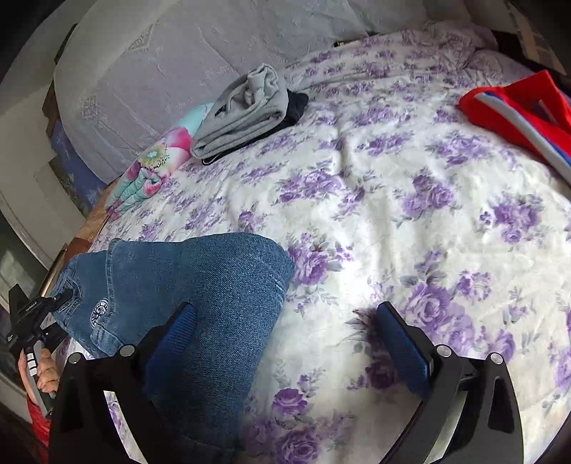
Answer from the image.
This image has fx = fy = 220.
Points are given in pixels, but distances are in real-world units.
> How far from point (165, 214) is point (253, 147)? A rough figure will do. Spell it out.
eight inches
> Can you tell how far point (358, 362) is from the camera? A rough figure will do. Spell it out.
four inches
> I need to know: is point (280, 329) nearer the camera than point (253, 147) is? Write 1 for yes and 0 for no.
1
